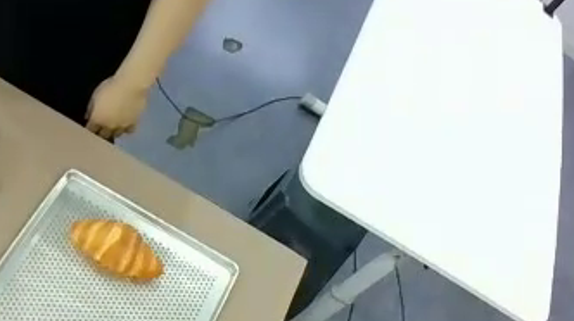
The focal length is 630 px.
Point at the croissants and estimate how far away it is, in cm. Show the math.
Location: (118, 249)
Opposite edges: (70, 239), (158, 257)
Size in pixels = √((158 - 70)² + (257 - 239)²) = 90 px
Real size ≈ 12.8 cm
Depth = focal length × real size / size in pixels = 630 × 12.8 / 90 = 89.6 cm
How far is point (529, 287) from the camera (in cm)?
116.4
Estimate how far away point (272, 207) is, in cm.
168.4
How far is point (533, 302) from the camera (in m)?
1.147
